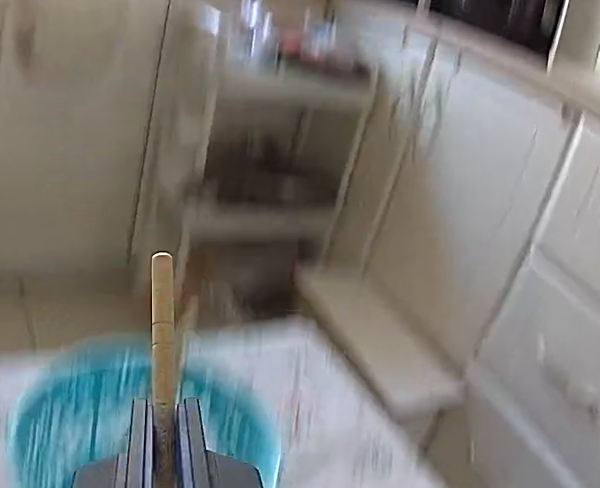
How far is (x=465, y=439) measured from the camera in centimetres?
90.7

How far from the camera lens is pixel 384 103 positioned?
3.500 ft

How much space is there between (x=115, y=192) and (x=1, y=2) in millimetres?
486

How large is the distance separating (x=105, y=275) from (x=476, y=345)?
86.2 centimetres

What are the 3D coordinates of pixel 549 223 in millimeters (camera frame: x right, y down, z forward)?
(390, -35, 782)

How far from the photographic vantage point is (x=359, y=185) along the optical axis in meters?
1.147

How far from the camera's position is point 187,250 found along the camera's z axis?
1.028m

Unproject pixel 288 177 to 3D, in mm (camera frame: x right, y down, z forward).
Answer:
(-21, -133, 1097)

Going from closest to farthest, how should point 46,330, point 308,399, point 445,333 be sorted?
point 308,399 → point 445,333 → point 46,330

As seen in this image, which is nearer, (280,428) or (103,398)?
(103,398)

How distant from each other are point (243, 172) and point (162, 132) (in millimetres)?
220

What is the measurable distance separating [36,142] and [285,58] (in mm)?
520

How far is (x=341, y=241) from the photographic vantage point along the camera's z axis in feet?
3.945

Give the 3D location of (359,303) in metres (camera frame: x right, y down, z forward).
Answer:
(0.116, 0.111, 1.041)

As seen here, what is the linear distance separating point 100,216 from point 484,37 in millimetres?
941

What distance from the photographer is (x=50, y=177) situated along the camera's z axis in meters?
1.046

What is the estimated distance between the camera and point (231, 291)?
116.2 cm

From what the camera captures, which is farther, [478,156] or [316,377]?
[478,156]

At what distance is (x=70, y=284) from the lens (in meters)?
1.227

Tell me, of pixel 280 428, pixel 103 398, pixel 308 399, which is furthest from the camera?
pixel 308 399

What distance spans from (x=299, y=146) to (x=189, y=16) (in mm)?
426

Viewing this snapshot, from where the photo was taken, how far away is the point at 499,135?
0.854 metres

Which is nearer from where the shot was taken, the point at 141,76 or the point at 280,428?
the point at 280,428
